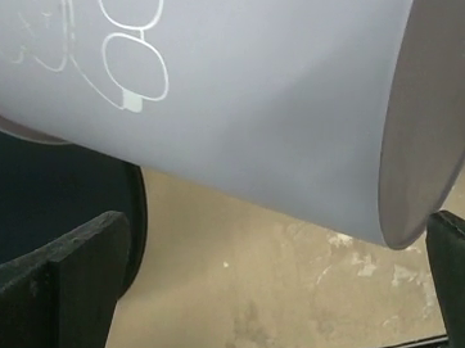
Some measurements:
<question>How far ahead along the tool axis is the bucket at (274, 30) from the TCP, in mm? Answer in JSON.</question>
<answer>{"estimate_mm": 47}</answer>
